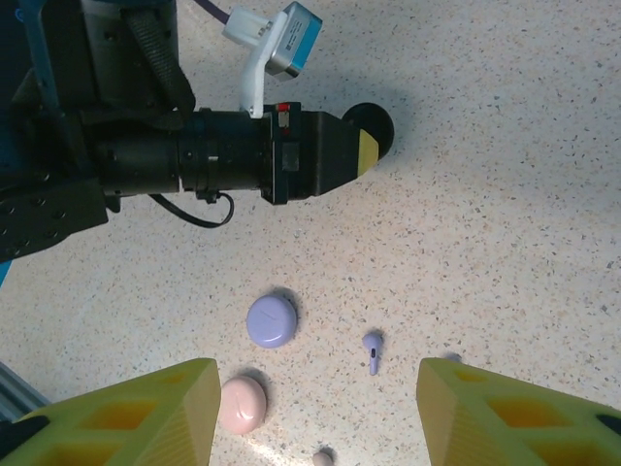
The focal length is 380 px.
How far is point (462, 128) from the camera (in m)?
0.340
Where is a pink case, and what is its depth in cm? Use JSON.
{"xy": [243, 404], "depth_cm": 33.9}
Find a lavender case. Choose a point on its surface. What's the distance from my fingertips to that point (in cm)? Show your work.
Where the fingertips would meet: pixel (317, 378), depth ≈ 9.3 cm
Lavender case: pixel (271, 319), depth ≈ 34.6 cm
Ahead = object depth − fingertip depth = 34.6 − 9.3 = 25.3 cm
Right of the fingertips ≈ -3.8 cm
Down from the fingertips ≈ 4.1 cm
Straight-line distance = √(ahead² + right² + down²) = √(25.3² + (-3.8)² + 4.1²) = 25.9 cm
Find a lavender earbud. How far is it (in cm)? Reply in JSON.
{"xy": [373, 349], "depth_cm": 30.7}
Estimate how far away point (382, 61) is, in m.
0.393
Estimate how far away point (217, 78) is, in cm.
48.9
